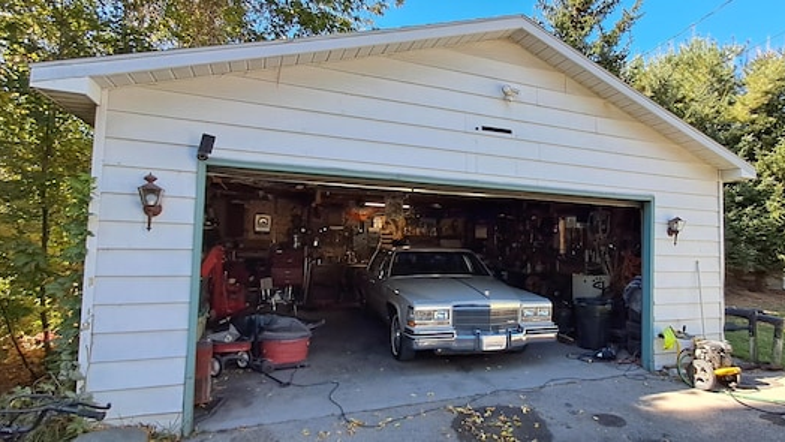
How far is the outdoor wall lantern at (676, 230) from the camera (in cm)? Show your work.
Edge pixels: (683, 219), (673, 244)
Actual span ≈ 34.1 cm
Apparent span = sqrt((683 - 673)^2 + (244 - 219)^2) = 27 px
Focal length ≈ 470 px
Depth = focal length * actual span / apparent span = 470 * 34.1 / 27 = 593.6 cm
